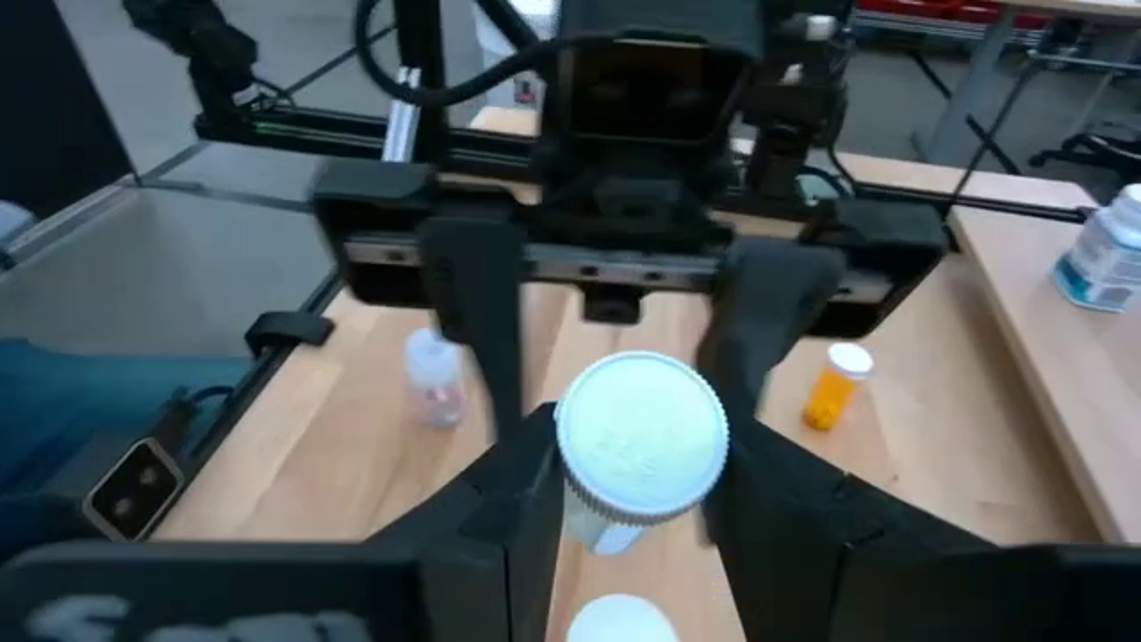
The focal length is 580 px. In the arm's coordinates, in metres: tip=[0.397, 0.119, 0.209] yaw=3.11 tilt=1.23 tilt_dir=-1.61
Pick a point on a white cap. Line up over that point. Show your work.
White cap: pixel (644, 437)
Where the gripper would land: (628, 421)
Error right in the picture ≈ 0.000 m
Error up in the picture ≈ -0.013 m
Picture right, in the arm's axes = (cos(yaw), sin(yaw)) = (cos(3.11), sin(3.11)) = (-1.000, 0.032)
Picture up, in the arm's axes = (-sin(yaw), cos(yaw)) = (-0.032, -1.000)
Move = error right · picture right + error up · picture up = 0.000 · (-1.000, 0.032) + (-0.013) · (-0.032, -1.000) = (0.000, 0.013) m
Target = tip + move = (0.397, 0.119) + (0.000, 0.013) = (0.397, 0.132) m
Length of the move = √(0.000² + 0.013²) = 0.013 m
Lined up already (within 0.02 m)? 0.013 < 0.02, so yes
